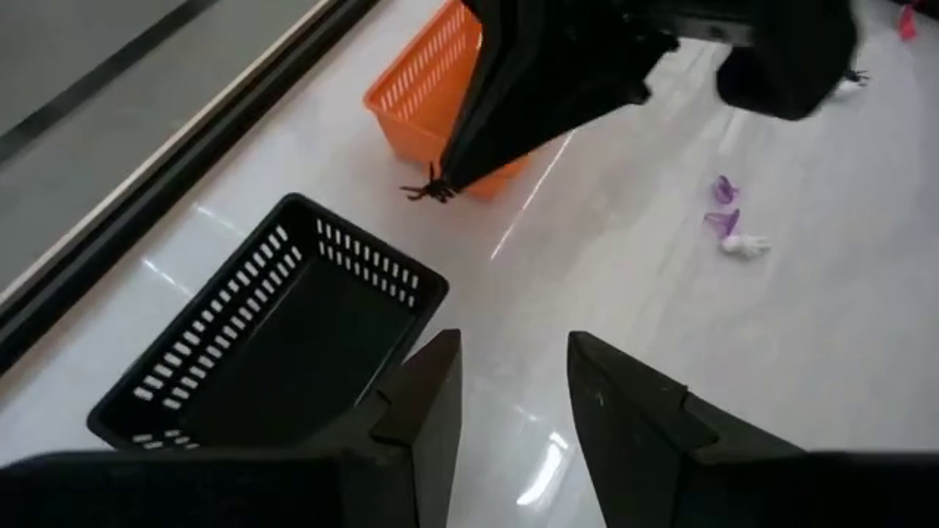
Query: Teleop check — nudging the hand 20 centimeters forward, would it still be short of the orange slotted rectangular plastic basket located at (426, 90)? True or false?
Result: True
Query: What is the lateral distance, with direction, from the gripper tips to the orange slotted rectangular plastic basket located at (426, 90)? [cm] Roughly is fine.
Result: left 5
Query: Tell me the up/down offset of the orange slotted rectangular plastic basket located at (426, 90) relative to the end effector's line of sight in the wrist image. [cm] Roughly is fine.
Result: up 6
